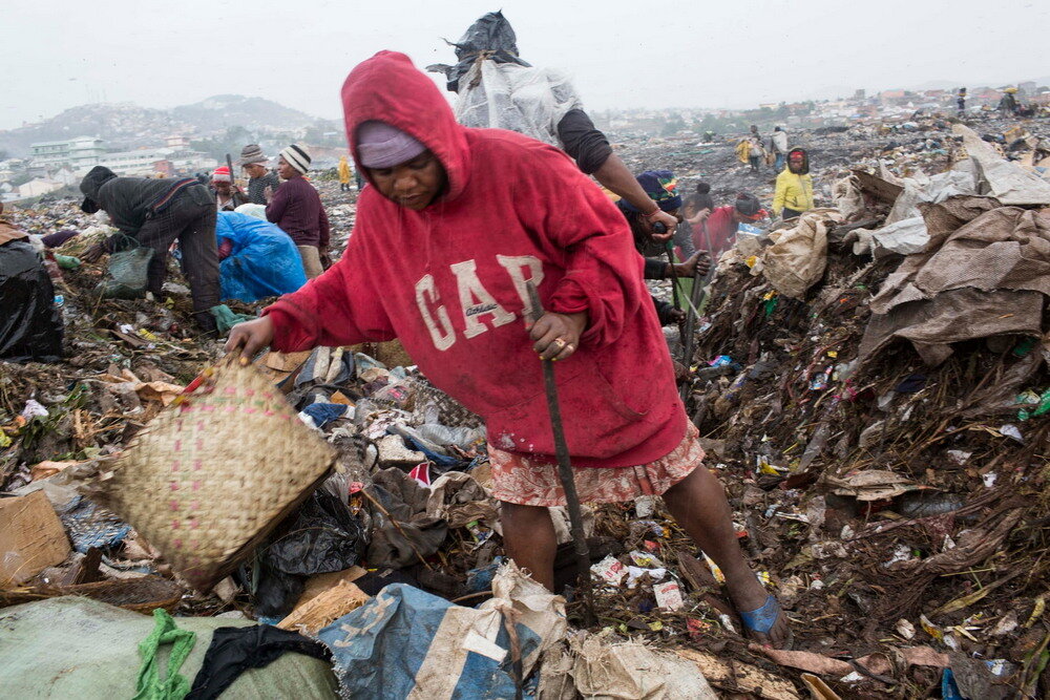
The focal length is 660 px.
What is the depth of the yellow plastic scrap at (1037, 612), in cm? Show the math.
Edges: (1044, 593), (1030, 626)
True size ≈ 10.7 cm
Size in the image = √((1044 − 1030)² + (626 − 593)²) = 36 px
Distance from the camera = focal length × true size / size in the image = 660 × 10.7 / 36 = 196.2 cm
